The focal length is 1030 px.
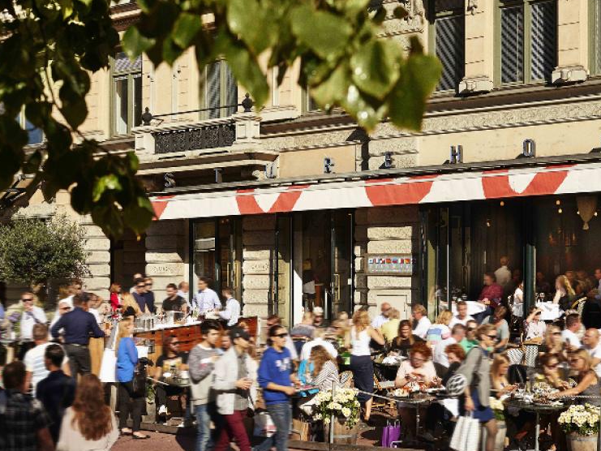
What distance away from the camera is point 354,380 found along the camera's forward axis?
15.1 meters

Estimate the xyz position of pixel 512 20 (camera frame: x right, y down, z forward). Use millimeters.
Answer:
(4580, -4431, 22223)

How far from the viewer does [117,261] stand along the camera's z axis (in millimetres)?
30741

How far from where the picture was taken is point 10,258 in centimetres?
2930

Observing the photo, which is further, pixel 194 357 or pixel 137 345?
pixel 137 345

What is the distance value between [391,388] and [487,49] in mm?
9558

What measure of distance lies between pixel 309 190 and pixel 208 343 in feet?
39.3

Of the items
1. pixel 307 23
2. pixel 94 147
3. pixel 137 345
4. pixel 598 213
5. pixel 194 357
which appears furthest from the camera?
pixel 598 213

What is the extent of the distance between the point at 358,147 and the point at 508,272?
4.87m

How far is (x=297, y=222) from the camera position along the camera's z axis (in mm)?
25766

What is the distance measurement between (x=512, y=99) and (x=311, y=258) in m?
6.72

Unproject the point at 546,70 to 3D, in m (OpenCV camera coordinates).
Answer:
(5.19, -3.26, 21.70)

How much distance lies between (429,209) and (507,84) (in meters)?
3.18

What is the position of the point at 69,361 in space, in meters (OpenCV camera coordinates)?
(-3.55, 2.08, 15.71)

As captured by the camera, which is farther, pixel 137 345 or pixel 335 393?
pixel 137 345

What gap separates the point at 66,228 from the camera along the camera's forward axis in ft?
99.0

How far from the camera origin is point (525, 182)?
2032cm

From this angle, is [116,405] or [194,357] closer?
[194,357]

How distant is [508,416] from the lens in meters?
13.4

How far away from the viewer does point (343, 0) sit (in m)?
3.59

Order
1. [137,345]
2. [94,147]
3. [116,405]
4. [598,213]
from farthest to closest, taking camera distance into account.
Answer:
[598,213], [137,345], [116,405], [94,147]

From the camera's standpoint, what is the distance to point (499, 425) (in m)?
13.0

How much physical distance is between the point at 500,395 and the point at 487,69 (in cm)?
1106
